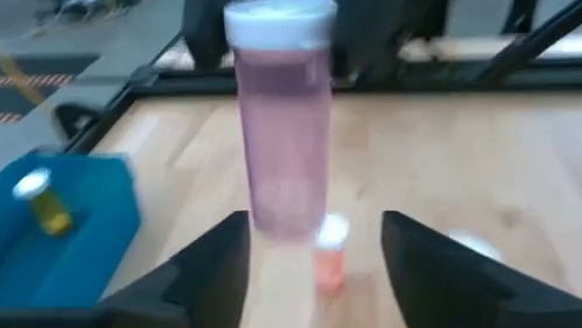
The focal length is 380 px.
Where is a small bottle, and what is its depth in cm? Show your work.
Pixel: (34, 189)
Edge pixels: (25, 176), (69, 226)
Apparent size = √((69 - 25)² + (226 - 176)²) = 67 px
Actual size ≈ 6.1 cm
Depth = focal length × actual size / apparent size = 380 × 6.1 / 67 = 34.6 cm
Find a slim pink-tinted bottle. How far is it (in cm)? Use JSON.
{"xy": [278, 24], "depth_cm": 7.5}
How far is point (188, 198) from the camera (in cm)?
39.5
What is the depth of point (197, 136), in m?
0.481
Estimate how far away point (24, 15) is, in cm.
409.8
